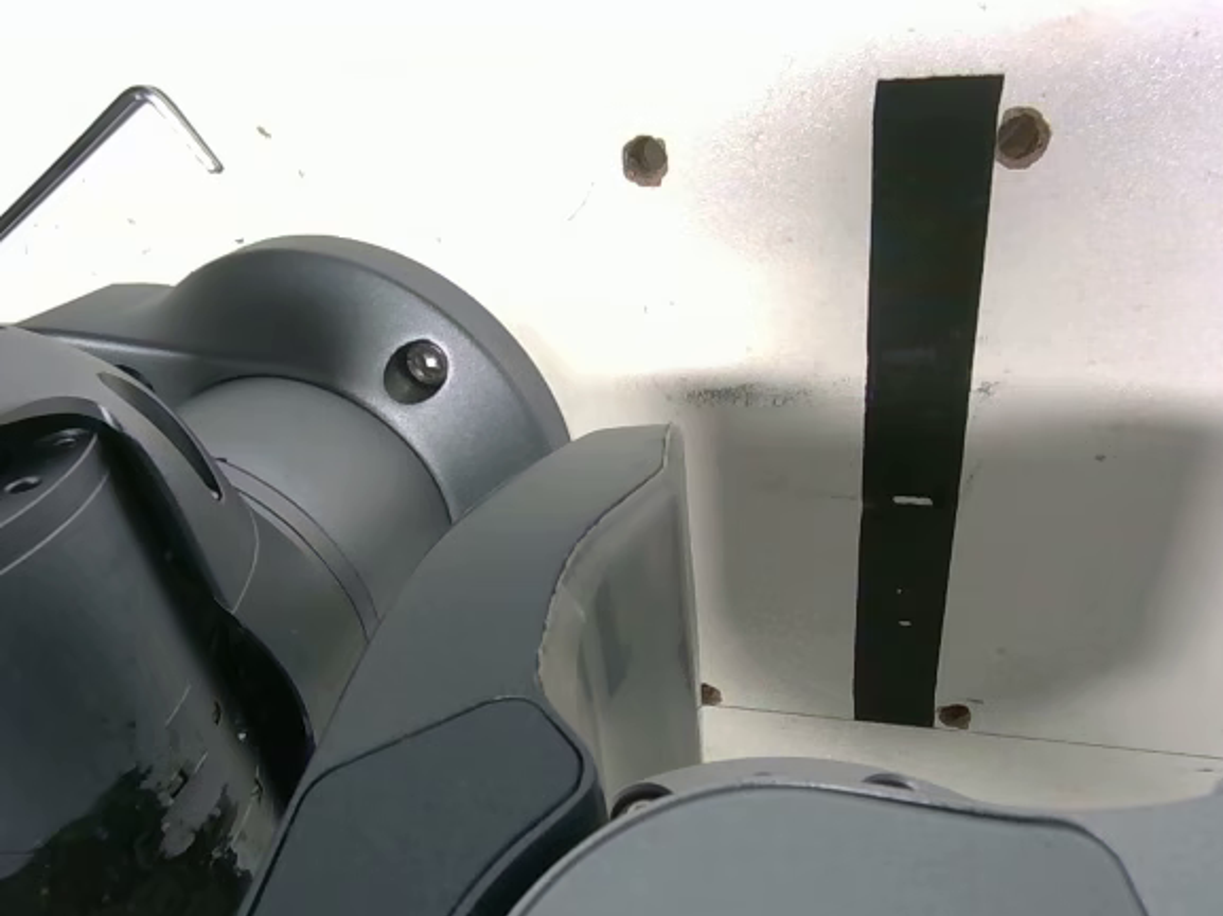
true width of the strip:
20 mm
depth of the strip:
162 mm
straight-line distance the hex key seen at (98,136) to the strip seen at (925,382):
176 mm
